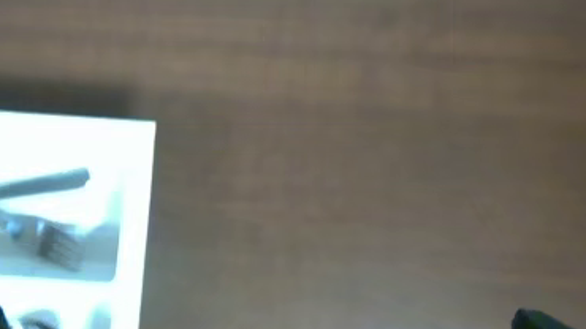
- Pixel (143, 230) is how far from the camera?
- 366 mm
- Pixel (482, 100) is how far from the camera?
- 466 mm
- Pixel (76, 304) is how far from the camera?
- 394 mm
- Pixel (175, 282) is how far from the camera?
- 410 mm
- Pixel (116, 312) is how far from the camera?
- 354 mm
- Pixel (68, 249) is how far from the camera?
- 399 mm
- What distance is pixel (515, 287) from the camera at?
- 441 mm
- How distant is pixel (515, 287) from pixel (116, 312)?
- 319 mm
